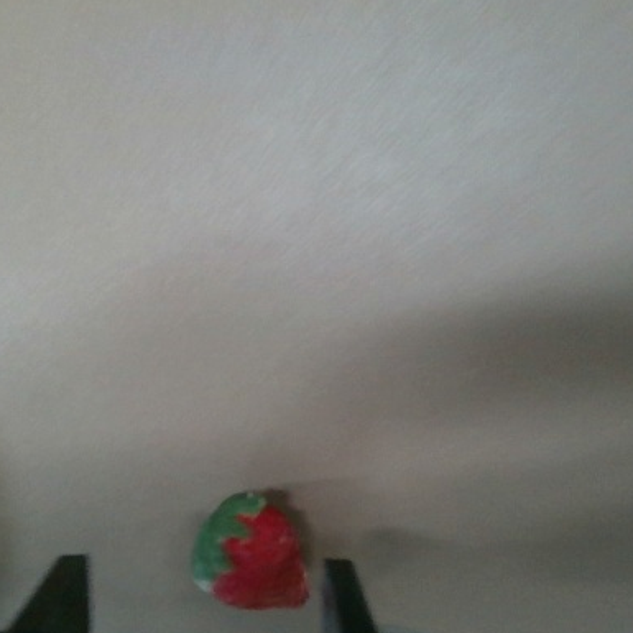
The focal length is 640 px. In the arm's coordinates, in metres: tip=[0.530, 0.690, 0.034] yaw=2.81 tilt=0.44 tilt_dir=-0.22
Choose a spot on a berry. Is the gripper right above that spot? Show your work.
Berry: pixel (250, 553)
Spot straight below the gripper: (228, 569)
Offset right in the picture ≈ 0.007 m
Offset up in the picture ≈ 0.005 m
Picture right, in the arm's axes = (cos(yaw), sin(yaw)) = (cos(2.81), sin(2.81)) = (-0.946, 0.326)
Picture up, in the arm's axes = (-sin(yaw), cos(yaw)) = (-0.326, -0.946)
Move = offset right × picture right + offset up × picture up = 0.007 × (-0.946, 0.326) + 0.005 × (-0.326, -0.946) = (-0.008, -0.002) m
New position = tip + move = (0.530, 0.690) + (-0.008, -0.002) = (0.522, 0.688) m
Length of the move = √((-0.008)² + (-0.002)²) = 0.008 m
Lined up (within 0.02 m)? 0.008 < 0.02, so yes
